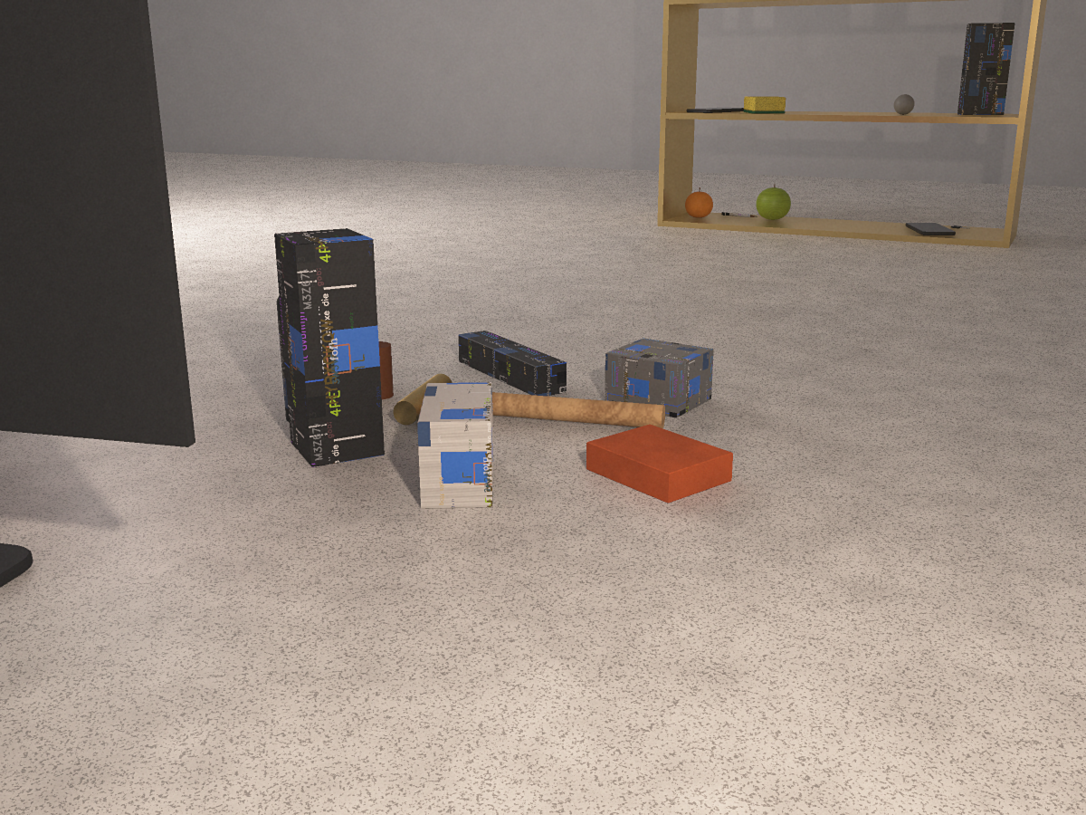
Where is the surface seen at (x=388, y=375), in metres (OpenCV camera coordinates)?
(-0.175, -0.037, 1.204)

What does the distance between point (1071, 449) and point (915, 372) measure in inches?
11.28

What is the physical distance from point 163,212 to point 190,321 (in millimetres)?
1037

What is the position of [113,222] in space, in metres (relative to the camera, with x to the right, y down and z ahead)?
(-0.248, -0.107, 0.611)

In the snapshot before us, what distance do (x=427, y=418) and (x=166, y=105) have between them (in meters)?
4.690

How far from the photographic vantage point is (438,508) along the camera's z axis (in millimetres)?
904

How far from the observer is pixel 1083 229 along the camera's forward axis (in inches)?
97.38

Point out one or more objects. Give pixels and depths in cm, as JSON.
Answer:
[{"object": "box", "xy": [660, 375], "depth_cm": 113.5}]

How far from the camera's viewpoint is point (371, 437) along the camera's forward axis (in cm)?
101.9

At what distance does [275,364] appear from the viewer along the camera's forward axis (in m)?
1.355

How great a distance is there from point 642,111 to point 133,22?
3562 mm

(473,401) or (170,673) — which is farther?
(473,401)

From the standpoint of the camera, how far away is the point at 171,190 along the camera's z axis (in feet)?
11.136

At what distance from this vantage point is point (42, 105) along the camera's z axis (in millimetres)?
600

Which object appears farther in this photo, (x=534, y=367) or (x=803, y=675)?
(x=534, y=367)

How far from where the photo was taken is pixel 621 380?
3.823ft

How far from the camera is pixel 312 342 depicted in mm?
967
